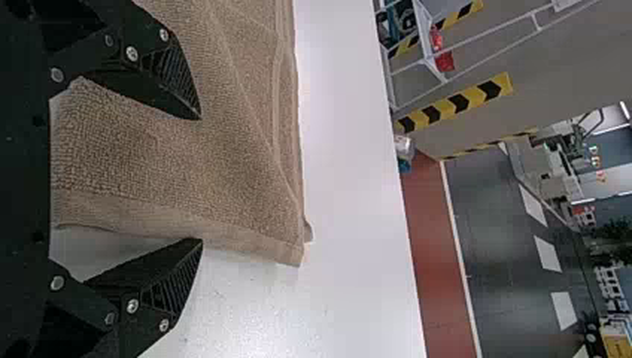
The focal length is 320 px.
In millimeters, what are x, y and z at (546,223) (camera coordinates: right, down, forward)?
(4918, 991, 7001)

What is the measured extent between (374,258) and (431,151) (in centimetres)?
252.8

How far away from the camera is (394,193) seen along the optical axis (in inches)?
16.03

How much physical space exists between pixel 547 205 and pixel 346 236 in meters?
9.459

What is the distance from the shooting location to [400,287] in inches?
13.97

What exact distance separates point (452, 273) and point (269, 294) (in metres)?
2.582

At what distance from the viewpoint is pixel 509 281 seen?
364.0cm

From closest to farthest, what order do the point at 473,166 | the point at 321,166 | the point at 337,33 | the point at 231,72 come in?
the point at 231,72
the point at 321,166
the point at 337,33
the point at 473,166

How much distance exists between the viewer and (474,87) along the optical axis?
1.998m

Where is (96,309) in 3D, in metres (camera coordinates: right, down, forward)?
(-0.076, 0.045, 0.108)

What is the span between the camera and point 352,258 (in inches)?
12.13

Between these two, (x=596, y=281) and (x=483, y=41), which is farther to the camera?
(x=596, y=281)

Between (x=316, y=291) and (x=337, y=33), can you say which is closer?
(x=316, y=291)

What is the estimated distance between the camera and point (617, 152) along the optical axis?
10120 mm

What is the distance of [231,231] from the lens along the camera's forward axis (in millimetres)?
198

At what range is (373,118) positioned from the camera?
42.7 centimetres

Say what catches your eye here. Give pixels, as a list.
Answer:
- hem band [134,208]

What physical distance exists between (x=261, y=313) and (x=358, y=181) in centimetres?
18.3
